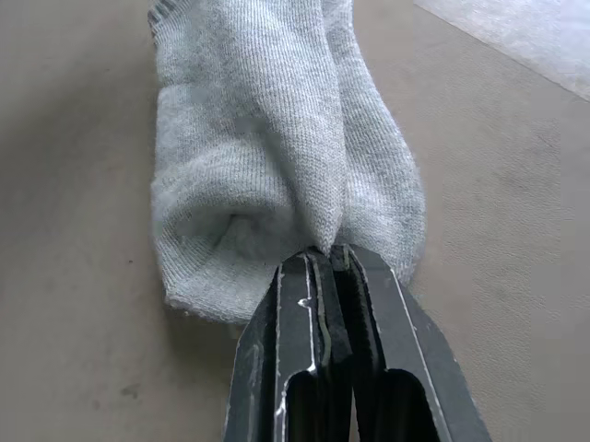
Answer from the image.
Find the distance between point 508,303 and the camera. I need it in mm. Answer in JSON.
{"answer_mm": 101}

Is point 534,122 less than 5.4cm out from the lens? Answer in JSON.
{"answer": false}

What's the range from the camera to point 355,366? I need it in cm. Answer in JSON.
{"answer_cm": 6}

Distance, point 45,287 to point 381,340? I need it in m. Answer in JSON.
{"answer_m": 0.16}

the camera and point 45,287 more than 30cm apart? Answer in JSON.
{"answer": false}

